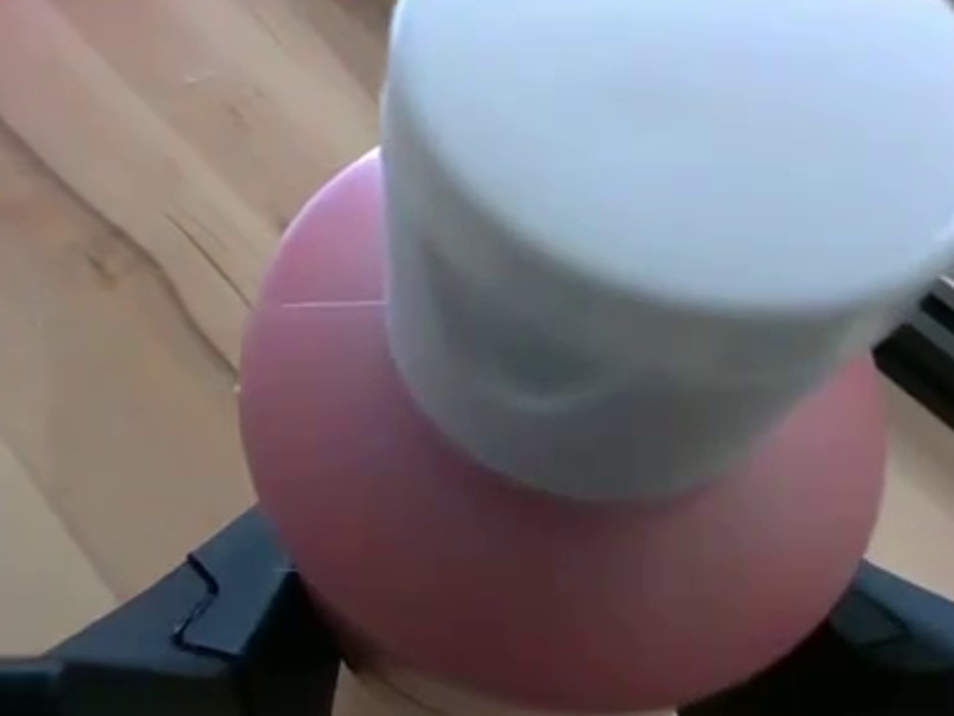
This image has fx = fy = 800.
Input: If this photo were flipped left to right, which half would the white cap near 695,106 appear in, right or left?
Output: left
Input: Because of the white cap near 695,106, which side of the frame is the safe lane, left or right?
Output: left
